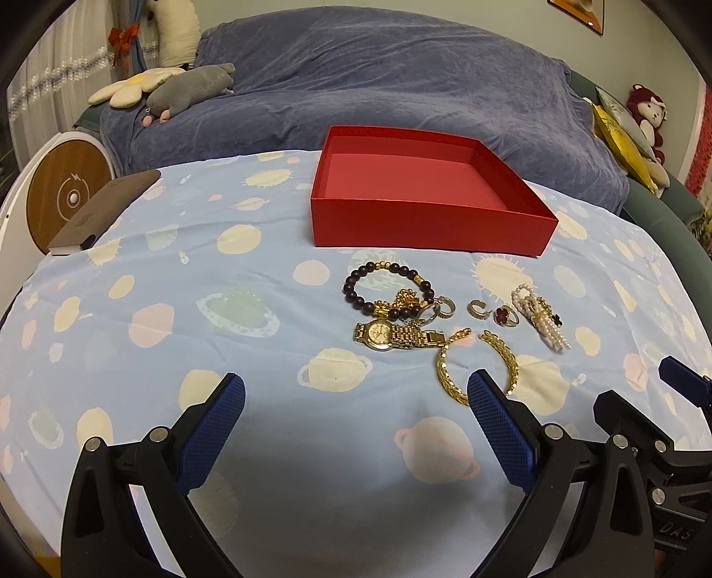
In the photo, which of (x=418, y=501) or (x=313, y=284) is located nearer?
(x=418, y=501)

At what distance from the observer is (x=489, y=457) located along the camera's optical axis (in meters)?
0.129

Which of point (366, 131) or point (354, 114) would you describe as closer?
point (366, 131)

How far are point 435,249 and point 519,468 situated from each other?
0.210 metres

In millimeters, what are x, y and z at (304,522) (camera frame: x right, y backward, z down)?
(-27, -105, 114)

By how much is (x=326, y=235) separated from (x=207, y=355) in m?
0.137

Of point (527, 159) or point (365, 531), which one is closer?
point (365, 531)

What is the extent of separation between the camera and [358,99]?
71.6 centimetres

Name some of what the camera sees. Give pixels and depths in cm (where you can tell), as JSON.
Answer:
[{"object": "gold link-band wristwatch", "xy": [392, 335]}, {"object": "shallow square red cardboard box", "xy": [427, 222], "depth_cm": 22.3}, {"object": "pale blue planet-print tablecloth", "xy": [134, 276], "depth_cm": 20.8}, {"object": "red stone", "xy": [505, 316], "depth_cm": 19.5}]

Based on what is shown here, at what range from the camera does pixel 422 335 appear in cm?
18.4

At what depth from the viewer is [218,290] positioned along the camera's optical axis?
0.663 feet

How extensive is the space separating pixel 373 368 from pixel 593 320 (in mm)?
231

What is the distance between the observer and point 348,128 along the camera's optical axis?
359 mm

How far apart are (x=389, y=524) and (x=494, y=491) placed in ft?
0.207

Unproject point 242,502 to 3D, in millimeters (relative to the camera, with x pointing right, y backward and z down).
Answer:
(-62, -108, 109)

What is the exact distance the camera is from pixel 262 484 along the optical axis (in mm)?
116

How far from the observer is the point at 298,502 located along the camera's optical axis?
0.367 ft

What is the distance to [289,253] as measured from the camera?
235 millimetres
